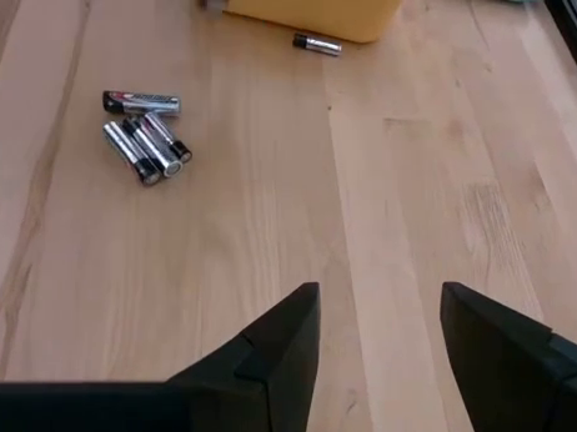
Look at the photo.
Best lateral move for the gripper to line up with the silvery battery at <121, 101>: left.
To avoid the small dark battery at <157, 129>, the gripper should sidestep right.
